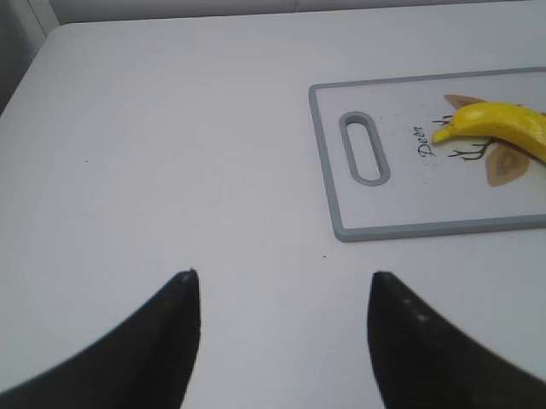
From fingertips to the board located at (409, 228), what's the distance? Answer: 11.5 inches
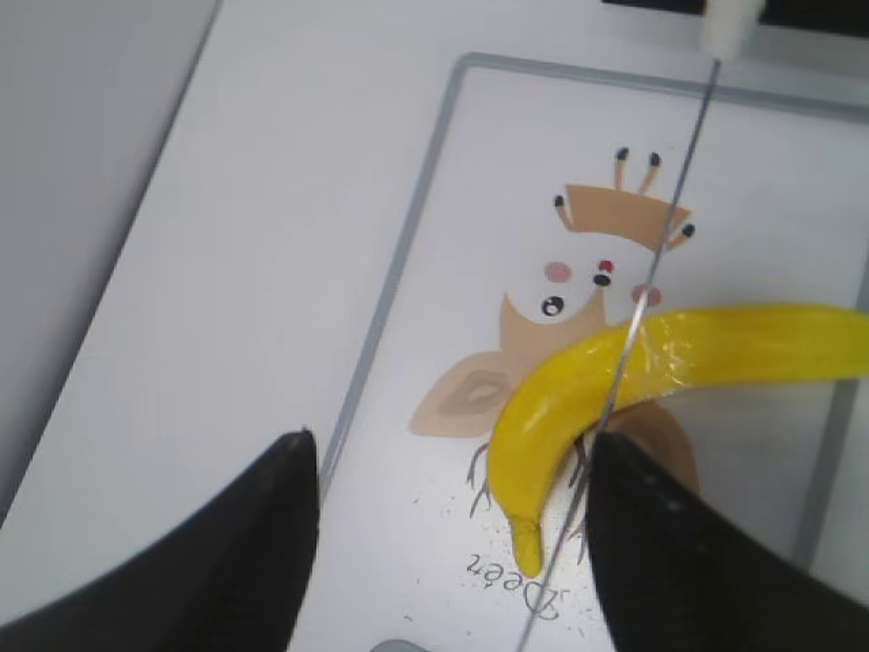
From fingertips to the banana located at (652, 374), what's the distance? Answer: 7.3 inches
